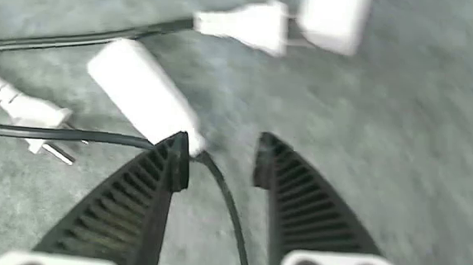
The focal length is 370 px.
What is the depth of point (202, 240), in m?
0.19
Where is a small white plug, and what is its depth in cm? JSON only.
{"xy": [259, 25], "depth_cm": 16.8}
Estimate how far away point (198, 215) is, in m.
0.19
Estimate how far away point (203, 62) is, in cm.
18.6
